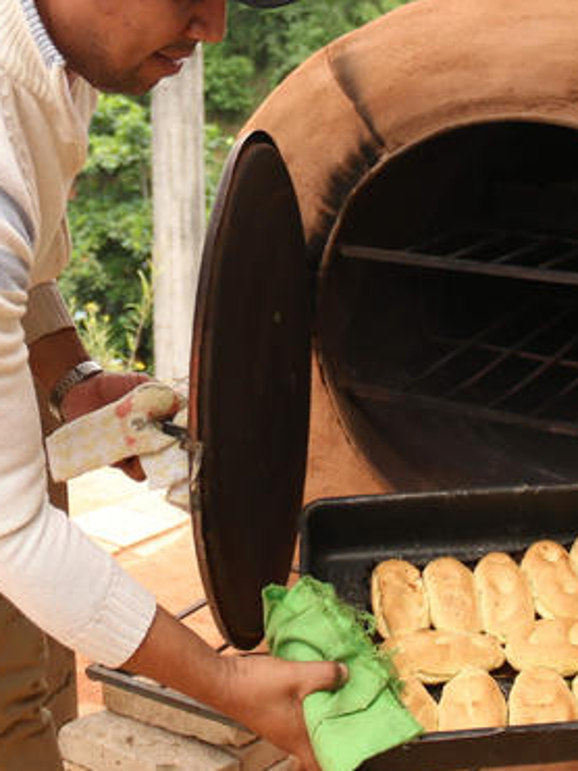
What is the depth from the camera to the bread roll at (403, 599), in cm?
198.6
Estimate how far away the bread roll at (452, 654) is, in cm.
184.8
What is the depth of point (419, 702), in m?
1.710
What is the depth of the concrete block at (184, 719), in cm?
231.2
